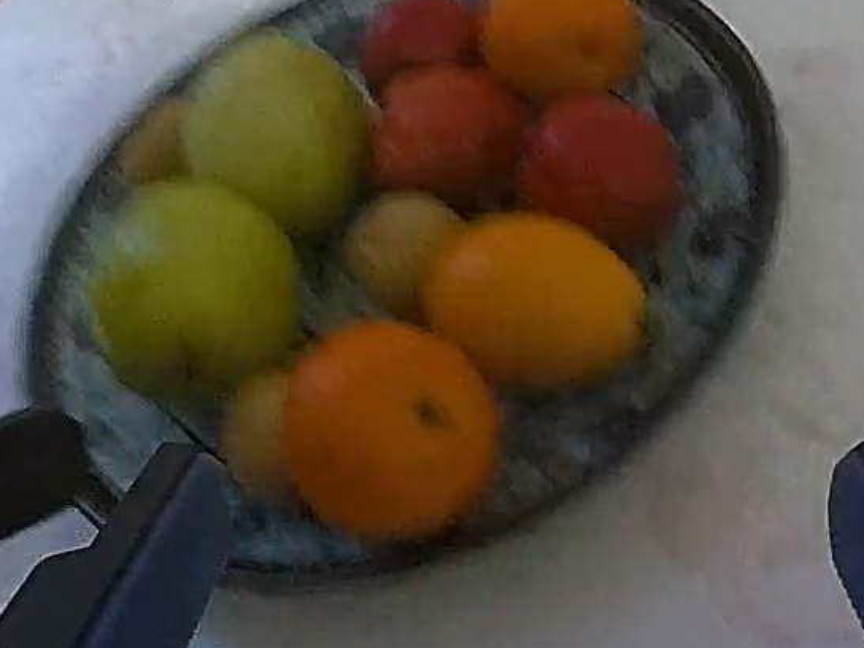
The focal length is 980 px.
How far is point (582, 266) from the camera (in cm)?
16.2
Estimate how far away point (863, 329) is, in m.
0.175
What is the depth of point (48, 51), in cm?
33.8
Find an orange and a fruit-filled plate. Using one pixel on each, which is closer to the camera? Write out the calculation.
Orange: pixel (386, 408), depth: about 14.4 cm
Fruit-filled plate: pixel (439, 229), depth: about 18.5 cm
Depths: 14.4 < 18.5
Closer to the camera: orange
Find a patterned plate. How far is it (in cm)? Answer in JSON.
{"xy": [694, 80], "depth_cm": 21.3}
